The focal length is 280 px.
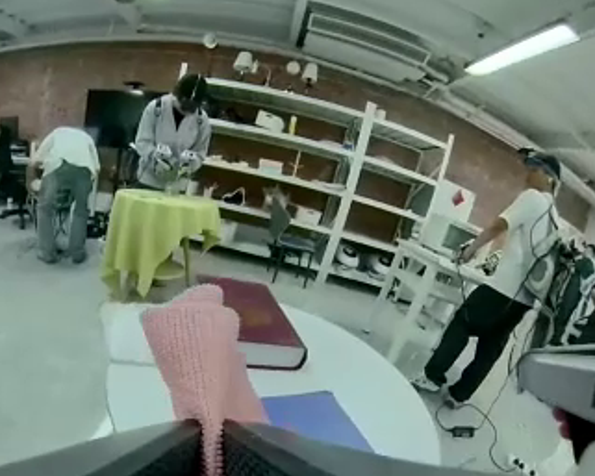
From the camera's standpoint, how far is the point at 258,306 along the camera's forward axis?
18.66 inches

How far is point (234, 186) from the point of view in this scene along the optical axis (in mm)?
3183

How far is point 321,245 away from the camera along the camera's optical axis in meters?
3.317

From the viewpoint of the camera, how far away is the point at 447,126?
11.508 feet

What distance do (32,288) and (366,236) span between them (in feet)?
10.972

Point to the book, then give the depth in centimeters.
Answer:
(254, 319), 42.4 centimeters

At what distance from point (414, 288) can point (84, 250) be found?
2431mm

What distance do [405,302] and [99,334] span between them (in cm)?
319.8

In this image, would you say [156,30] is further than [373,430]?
Yes

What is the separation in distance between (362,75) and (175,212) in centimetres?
301.0

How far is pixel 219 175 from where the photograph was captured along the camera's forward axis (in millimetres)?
3150

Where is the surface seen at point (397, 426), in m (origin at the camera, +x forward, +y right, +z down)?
(0.356, 0.158, 0.257)

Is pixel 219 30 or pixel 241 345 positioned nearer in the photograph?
pixel 241 345

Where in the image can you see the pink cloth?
[199,358]

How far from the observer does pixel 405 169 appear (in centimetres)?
300.3

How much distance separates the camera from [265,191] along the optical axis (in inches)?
117.38

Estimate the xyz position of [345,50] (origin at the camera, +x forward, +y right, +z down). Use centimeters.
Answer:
(288.8, 59.9, -197.5)

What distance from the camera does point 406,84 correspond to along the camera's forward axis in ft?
10.892

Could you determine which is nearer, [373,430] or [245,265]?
[373,430]
